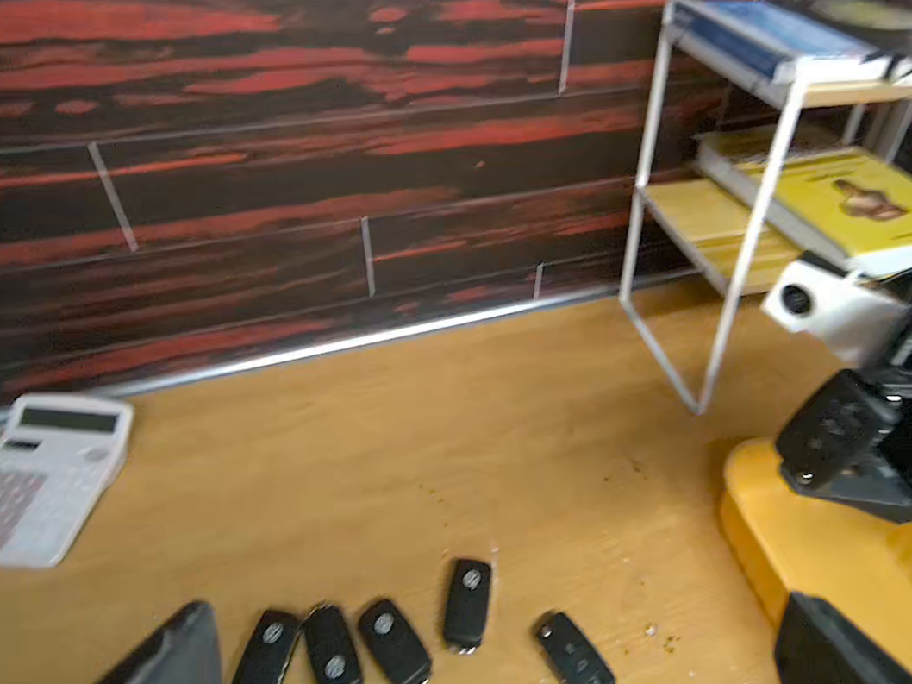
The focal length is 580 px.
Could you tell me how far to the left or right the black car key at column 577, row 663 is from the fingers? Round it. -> 0.06 m to the right
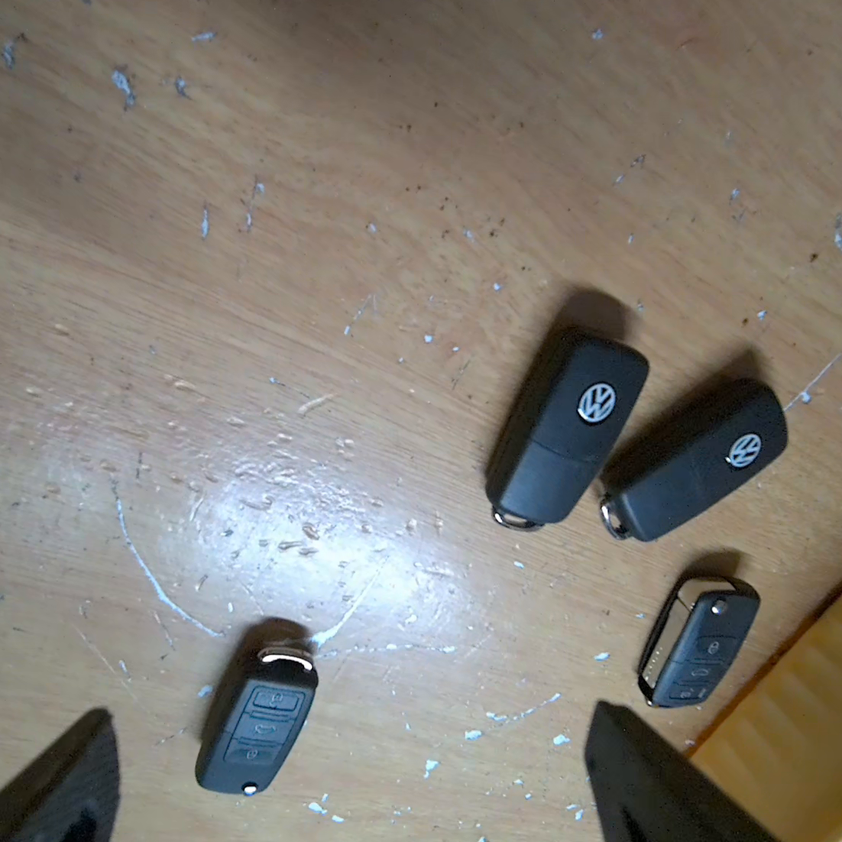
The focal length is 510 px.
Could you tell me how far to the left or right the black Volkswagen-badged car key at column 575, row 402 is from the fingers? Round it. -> 0.07 m to the right
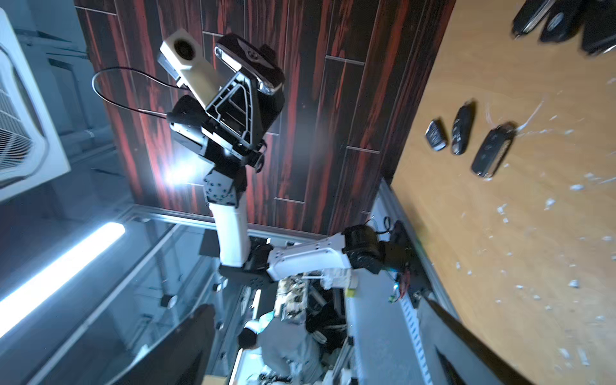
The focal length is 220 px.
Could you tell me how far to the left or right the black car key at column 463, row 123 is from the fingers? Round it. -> 0.26 m to the right
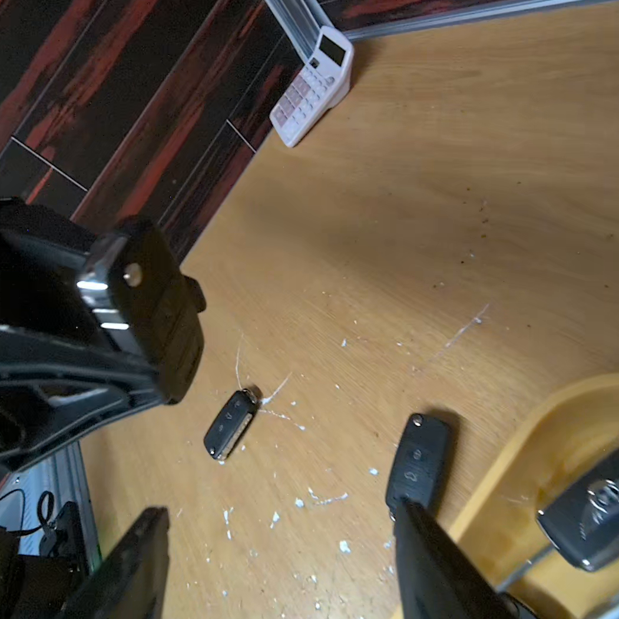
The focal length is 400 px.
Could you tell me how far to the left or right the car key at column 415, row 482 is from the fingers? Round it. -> 0.09 m to the right
